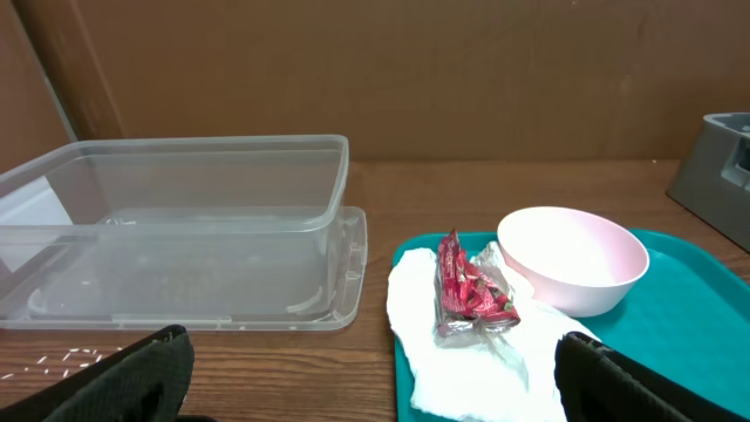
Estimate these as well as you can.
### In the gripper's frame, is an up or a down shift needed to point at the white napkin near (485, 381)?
down

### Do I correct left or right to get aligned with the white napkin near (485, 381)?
right

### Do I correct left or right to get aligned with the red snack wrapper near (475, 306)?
right

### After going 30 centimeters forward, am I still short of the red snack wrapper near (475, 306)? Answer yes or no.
No.

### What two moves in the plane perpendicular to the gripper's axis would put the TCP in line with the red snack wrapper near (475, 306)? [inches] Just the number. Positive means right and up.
(3.0, -4.9)

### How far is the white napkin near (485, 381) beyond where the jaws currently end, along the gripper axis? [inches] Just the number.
4.3

